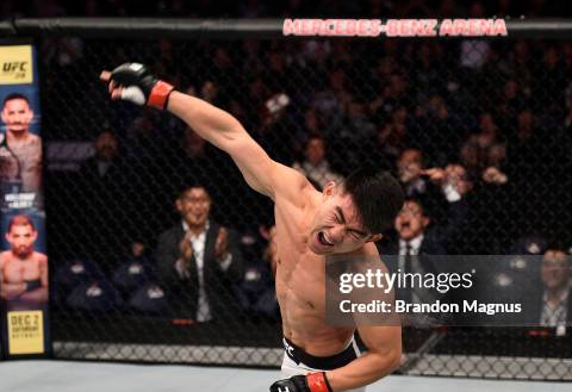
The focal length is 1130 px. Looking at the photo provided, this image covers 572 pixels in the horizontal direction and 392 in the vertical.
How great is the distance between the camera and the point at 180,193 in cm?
716

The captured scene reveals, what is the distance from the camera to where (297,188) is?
3576mm

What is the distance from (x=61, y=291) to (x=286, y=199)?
12.4 ft

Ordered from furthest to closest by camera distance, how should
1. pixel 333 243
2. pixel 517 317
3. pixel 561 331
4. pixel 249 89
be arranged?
pixel 249 89 > pixel 561 331 > pixel 517 317 > pixel 333 243

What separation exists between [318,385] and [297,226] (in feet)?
1.66

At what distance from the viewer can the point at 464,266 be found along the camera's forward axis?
5656mm

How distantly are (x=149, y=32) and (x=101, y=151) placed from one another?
1.62 metres

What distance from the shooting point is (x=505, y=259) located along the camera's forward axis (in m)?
5.72

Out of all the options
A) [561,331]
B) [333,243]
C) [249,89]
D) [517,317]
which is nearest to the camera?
[333,243]

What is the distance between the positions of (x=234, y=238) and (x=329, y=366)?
332 cm

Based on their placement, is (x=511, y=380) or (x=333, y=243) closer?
(x=333, y=243)

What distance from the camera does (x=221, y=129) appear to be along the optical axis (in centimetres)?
358

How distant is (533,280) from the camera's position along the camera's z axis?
5.78 metres

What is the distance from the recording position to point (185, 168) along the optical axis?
7071 millimetres

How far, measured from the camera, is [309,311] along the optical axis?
348 cm

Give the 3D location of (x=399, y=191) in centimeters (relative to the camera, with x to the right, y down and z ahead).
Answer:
(32, -1, 322)

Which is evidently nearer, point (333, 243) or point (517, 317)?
point (333, 243)

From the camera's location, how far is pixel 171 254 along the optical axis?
6803 millimetres

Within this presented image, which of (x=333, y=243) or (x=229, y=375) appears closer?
(x=333, y=243)

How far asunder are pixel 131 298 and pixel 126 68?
3.54 m

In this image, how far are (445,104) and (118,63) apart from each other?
7.39 ft

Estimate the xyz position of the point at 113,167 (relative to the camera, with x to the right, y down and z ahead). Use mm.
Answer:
(-1110, -184, 7248)

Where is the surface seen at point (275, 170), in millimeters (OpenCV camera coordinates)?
(-32, -80, 3607)
